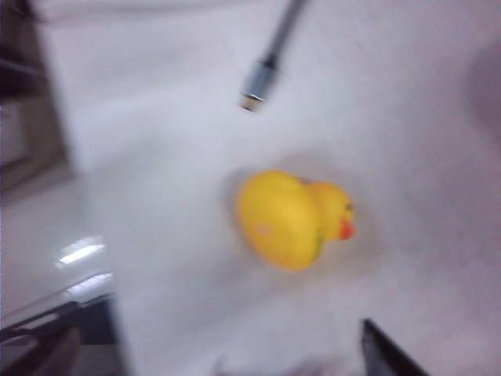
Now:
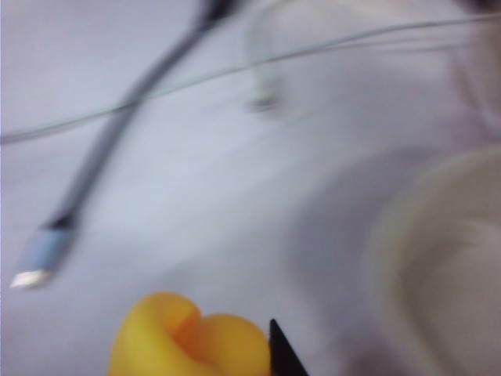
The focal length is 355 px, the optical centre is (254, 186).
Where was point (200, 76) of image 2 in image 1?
out of view
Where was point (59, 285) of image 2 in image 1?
[268, 112]
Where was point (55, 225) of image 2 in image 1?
[265, 64]
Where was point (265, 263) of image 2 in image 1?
[446, 104]
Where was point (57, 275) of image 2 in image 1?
[265, 105]
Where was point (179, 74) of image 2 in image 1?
out of view
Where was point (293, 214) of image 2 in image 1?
[472, 65]
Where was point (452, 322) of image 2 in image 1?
out of view
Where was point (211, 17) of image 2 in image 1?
out of view
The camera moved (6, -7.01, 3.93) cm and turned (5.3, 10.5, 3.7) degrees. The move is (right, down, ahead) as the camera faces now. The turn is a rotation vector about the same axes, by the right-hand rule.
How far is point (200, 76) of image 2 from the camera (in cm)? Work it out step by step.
Same point in image 1: out of view, so can't triangulate
Depth by eye ≈ 22.3 cm
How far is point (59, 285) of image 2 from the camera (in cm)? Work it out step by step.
Same point in image 1: (268, 112)
Lens distortion: small
With the camera's turn undone = (268, 112) rotated by (-5.3, -10.5, -3.7) degrees = (199, 147)
Disparity in x = 199 - 59 = 140 px
Pixels from centre = 199 - 254 = -55 px
Depth = (focal length * move right - pixels from centre * move ahead) / disparity = (355 * 6 - (-55) * 3.93) / 140 = (2130 - (-216.15)) / 140 = 2346.15 / 140 = 16.8 cm
